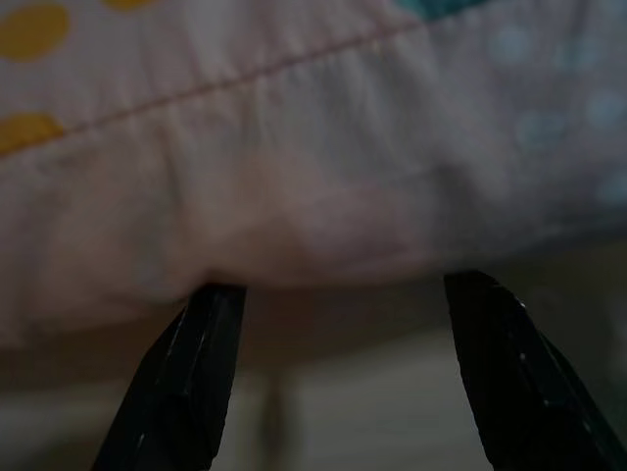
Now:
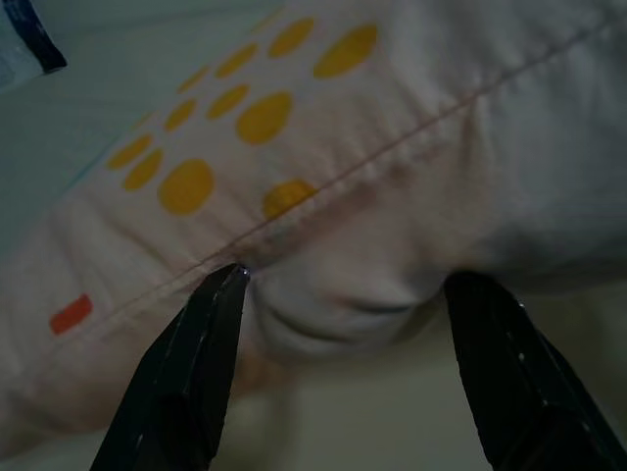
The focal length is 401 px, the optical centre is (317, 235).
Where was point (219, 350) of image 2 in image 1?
on the gripper
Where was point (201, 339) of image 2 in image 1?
on the gripper
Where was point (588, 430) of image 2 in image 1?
on the gripper
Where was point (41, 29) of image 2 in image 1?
out of view
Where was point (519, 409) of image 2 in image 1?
on the gripper
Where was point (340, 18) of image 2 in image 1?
out of view
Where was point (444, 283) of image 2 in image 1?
moved
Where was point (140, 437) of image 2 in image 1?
on the gripper
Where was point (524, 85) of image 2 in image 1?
moved
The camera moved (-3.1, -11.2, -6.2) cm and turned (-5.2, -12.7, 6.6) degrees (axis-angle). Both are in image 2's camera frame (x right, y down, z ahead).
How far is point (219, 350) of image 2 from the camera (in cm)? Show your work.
In image 1: it moves with the camera, so can't triangulate
Depth by eye ≈ 8.6 cm
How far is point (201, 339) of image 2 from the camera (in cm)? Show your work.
In image 1: it moves with the camera, so can't triangulate
Depth by eye ≈ 7.7 cm
